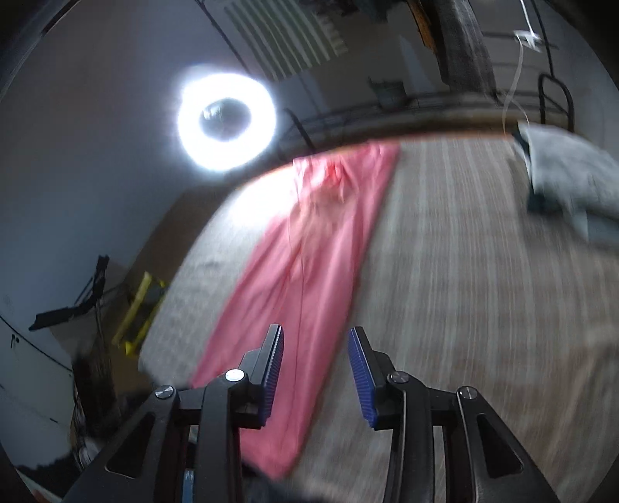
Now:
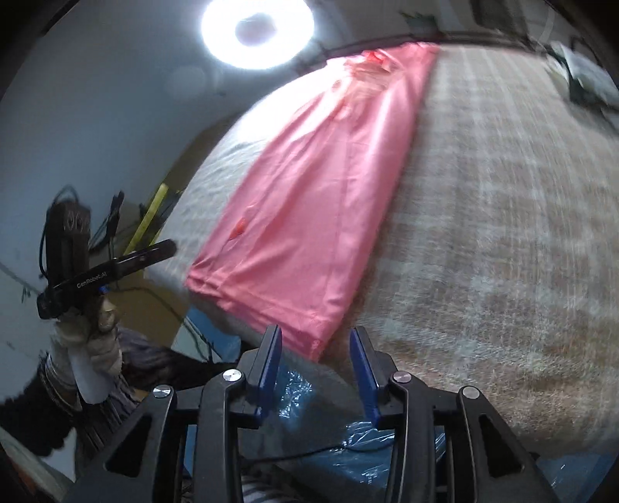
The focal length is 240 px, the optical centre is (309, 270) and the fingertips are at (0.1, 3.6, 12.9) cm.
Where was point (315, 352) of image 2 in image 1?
[282, 474]
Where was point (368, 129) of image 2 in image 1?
[317, 288]
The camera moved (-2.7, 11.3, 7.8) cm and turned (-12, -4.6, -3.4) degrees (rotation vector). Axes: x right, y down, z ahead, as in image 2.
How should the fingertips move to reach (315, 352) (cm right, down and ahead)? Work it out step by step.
Same point in image 1: (282, 474)
Lens distortion: too large to triangulate
Estimated depth ≈ 14.2 cm
Right of the camera ≈ 0.4 cm
Down from the camera ≈ 5.1 cm
From the fingertips = (right, down, depth) - fingertips = (0.4, 5.1, 14.2) - (0.1, 3.6, 12.9) = (0.3, 1.5, 1.3) cm
If I closed now, would that point be between the fingertips? maybe
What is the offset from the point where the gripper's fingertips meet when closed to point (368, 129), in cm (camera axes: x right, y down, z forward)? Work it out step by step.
Same point in image 1: (317, 288)
Lens distortion: too large to triangulate
Estimated depth ≈ 20.4 cm
Right of the camera ≈ 5.9 cm
Down from the camera ≈ -14.1 cm
From the fingertips = (right, down, depth) - fingertips = (5.9, -14.1, 20.4) - (0.1, 3.6, 12.9) = (5.8, -17.7, 7.5) cm
If I closed now, would that point be between the fingertips? no
